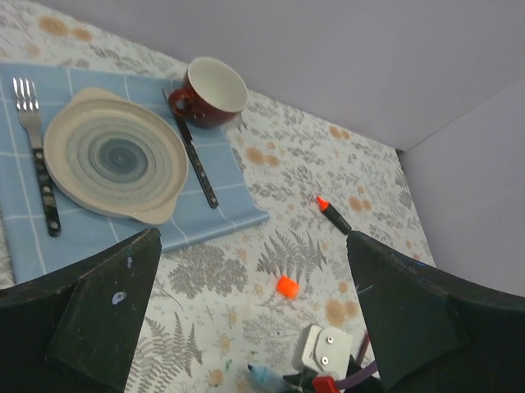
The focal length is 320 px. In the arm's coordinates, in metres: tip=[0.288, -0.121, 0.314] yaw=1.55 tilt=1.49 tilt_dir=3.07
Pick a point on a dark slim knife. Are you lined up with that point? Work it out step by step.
Dark slim knife: pixel (197, 160)
Going straight down, the gripper lands at: (109, 338)
Offset right in the picture ≈ 0.064 m
Offset up in the picture ≈ 0.277 m
Picture right, in the arm's axes = (cos(yaw), sin(yaw)) = (cos(1.55), sin(1.55)) = (0.021, 1.000)
Picture up, in the arm's axes = (-sin(yaw), cos(yaw)) = (-1.000, 0.021)
Move = offset right × picture right + offset up × picture up = 0.064 × (0.021, 1.000) + 0.277 × (-1.000, 0.021) = (-0.276, 0.070) m
Goal = tip + move = (0.288, -0.121) + (-0.276, 0.070) = (0.012, -0.051) m
Distance to move = √((-0.276)² + 0.070²) = 0.285 m
Lined up (within 0.02 m)? 0.285 ≥ 0.02, so no
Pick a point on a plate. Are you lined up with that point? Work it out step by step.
Plate: pixel (115, 155)
Going straight down, the gripper lands at: (109, 338)
Offset right in the picture ≈ -0.053 m
Offset up in the picture ≈ 0.229 m
Picture right, in the arm's axes = (cos(yaw), sin(yaw)) = (cos(1.55), sin(1.55)) = (0.021, 1.000)
Picture up, in the arm's axes = (-sin(yaw), cos(yaw)) = (-1.000, 0.021)
Move = offset right × picture right + offset up × picture up = -0.053 × (0.021, 1.000) + 0.229 × (-1.000, 0.021) = (-0.230, -0.048) m
Goal = tip + move = (0.288, -0.121) + (-0.230, -0.048) = (0.058, -0.169) m
Distance to move = √((-0.230)² + (-0.048)²) = 0.235 m
Lined up (within 0.02 m)? 0.235 ≥ 0.02, so no
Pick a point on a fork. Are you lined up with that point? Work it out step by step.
Fork: pixel (37, 155)
Going straight down, the gripper lands at: (109, 338)
Offset right in the picture ≈ -0.136 m
Offset up in the picture ≈ 0.191 m
Picture right, in the arm's axes = (cos(yaw), sin(yaw)) = (cos(1.55), sin(1.55)) = (0.021, 1.000)
Picture up, in the arm's axes = (-sin(yaw), cos(yaw)) = (-1.000, 0.021)
Move = offset right × picture right + offset up × picture up = -0.136 × (0.021, 1.000) + 0.191 × (-1.000, 0.021) = (-0.194, -0.132) m
Goal = tip + move = (0.288, -0.121) + (-0.194, -0.132) = (0.094, -0.253) m
Distance to move = √((-0.194)² + (-0.132)²) = 0.235 m
Lined up (within 0.02 m)? 0.235 ≥ 0.02, so no
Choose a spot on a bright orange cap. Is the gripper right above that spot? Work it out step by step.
Bright orange cap: pixel (287, 287)
Going straight down, the gripper lands at: (109, 338)
Offset right in the picture ≈ 0.238 m
Offset up in the picture ≈ 0.100 m
Picture right, in the arm's axes = (cos(yaw), sin(yaw)) = (cos(1.55), sin(1.55)) = (0.021, 1.000)
Picture up, in the arm's axes = (-sin(yaw), cos(yaw)) = (-1.000, 0.021)
Move = offset right × picture right + offset up × picture up = 0.238 × (0.021, 1.000) + 0.100 × (-1.000, 0.021) = (-0.095, 0.240) m
Goal = tip + move = (0.288, -0.121) + (-0.095, 0.240) = (0.193, 0.119) m
Distance to move = √((-0.095)² + 0.240²) = 0.258 m
Lined up (within 0.02 m)? 0.258 ≥ 0.02, so no
